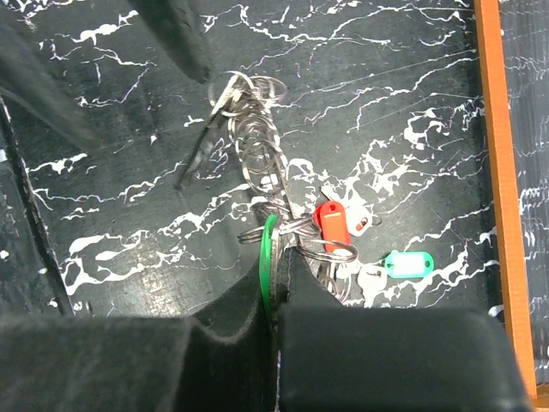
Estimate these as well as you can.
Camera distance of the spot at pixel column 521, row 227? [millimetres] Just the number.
339
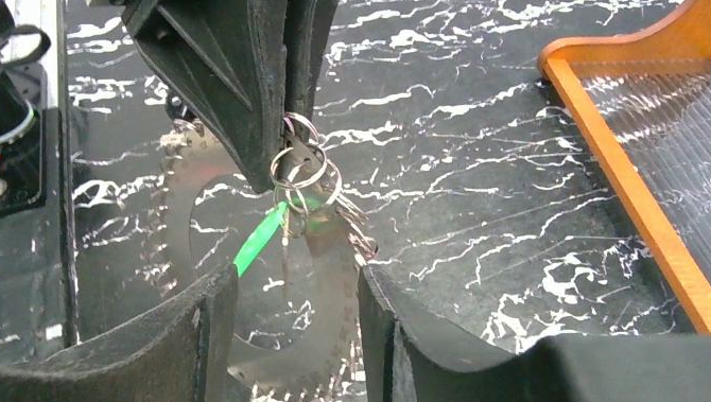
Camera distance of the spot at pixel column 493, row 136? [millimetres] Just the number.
422
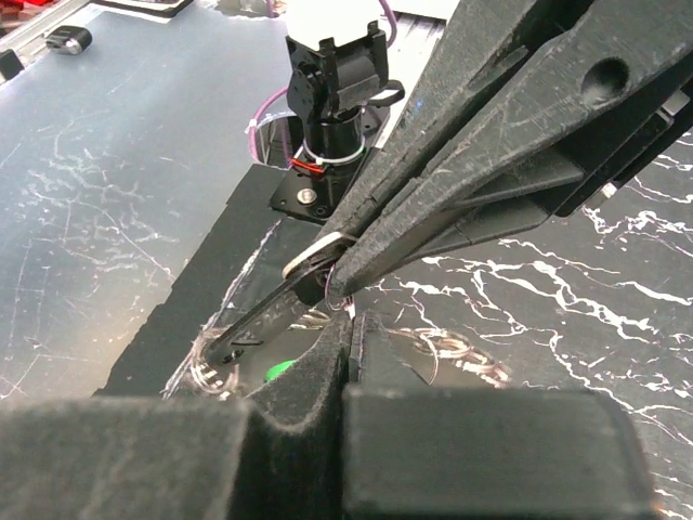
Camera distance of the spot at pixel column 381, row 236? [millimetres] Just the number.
114
